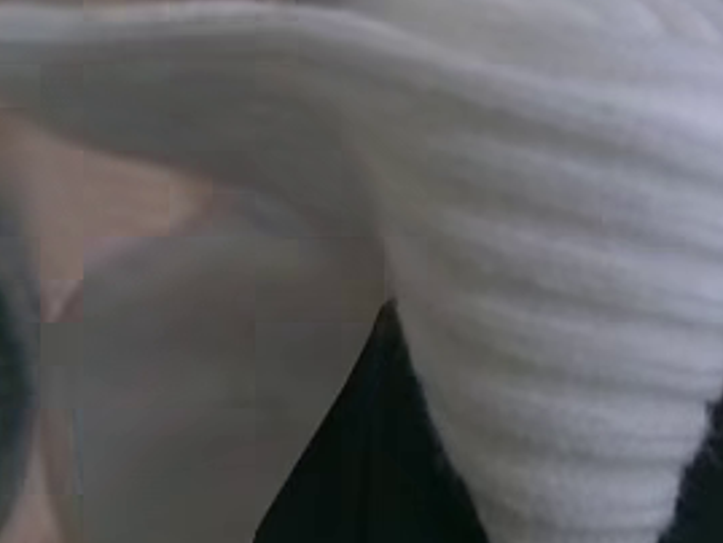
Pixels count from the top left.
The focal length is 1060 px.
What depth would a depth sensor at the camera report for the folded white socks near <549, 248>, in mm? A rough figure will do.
Roughly 56 millimetres
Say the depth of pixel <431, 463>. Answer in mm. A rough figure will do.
Roughly 63 millimetres
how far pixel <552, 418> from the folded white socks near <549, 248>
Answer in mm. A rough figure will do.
Roughly 9 millimetres
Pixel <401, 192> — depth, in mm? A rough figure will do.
Roughly 61 millimetres
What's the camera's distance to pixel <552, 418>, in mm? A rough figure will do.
Roughly 58 millimetres
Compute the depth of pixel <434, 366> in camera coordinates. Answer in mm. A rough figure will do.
Roughly 62 millimetres
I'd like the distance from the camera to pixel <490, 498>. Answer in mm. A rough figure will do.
Roughly 59 millimetres
